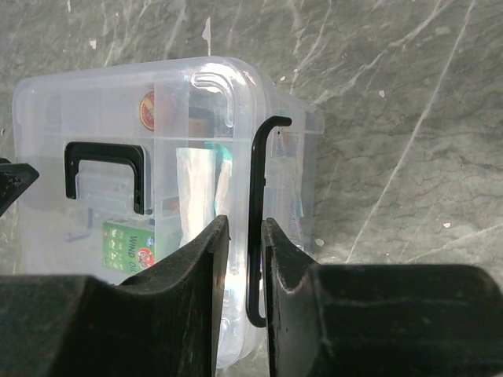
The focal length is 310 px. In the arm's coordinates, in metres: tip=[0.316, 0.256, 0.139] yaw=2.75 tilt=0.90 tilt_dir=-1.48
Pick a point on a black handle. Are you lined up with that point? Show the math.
Black handle: at (77, 151)
Going straight down, the gripper lands at: (251, 221)
Error right in the picture ≈ -0.129 m
Error up in the picture ≈ 0.033 m
Picture right, in the arm's axes = (cos(yaw), sin(yaw)) = (cos(2.75), sin(2.75)) = (-0.924, 0.382)
Picture up, in the arm's axes = (-sin(yaw), cos(yaw)) = (-0.382, -0.924)
Move = error right × picture right + error up × picture up = -0.129 × (-0.924, 0.382) + 0.033 × (-0.382, -0.924) = (0.107, -0.080) m
Target = tip + move = (0.316, 0.256) + (0.107, -0.080) = (0.423, 0.176) m
Length of the move = √(0.107² + (-0.080)²) = 0.134 m
Lined up (within 0.02 m)? 0.134 ≥ 0.02, so no
